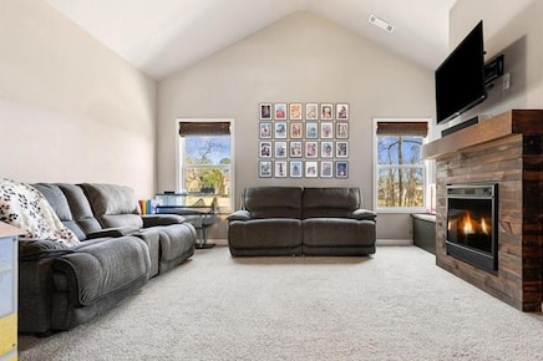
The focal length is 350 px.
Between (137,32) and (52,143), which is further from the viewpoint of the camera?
(137,32)

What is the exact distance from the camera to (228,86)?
5601 mm

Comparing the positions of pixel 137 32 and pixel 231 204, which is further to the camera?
pixel 231 204

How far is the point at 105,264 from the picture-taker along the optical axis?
2.22m

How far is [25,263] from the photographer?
6.67ft

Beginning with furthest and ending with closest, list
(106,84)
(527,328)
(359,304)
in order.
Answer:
(106,84)
(359,304)
(527,328)

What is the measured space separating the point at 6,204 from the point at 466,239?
11.4ft

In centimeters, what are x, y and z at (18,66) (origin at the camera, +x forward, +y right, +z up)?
(310, -203, 91)

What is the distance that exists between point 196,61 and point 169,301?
4.13 m

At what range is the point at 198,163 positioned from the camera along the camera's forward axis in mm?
5721

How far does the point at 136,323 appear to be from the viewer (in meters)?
2.14

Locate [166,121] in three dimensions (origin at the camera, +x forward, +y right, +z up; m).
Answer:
(5.71, -1.62, 0.91)

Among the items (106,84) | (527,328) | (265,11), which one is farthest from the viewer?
(265,11)

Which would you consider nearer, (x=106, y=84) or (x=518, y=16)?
(x=518, y=16)

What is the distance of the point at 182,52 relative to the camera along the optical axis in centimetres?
523

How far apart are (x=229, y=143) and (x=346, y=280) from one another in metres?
3.25

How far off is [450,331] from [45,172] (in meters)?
3.54

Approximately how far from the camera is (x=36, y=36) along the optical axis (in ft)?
10.8

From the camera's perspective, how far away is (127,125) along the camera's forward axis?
4.83m

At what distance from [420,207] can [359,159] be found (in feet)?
4.06

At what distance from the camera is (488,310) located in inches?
84.7

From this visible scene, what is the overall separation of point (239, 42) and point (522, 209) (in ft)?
15.4

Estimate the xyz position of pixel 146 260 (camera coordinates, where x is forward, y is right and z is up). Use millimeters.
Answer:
(2784, -955, -632)
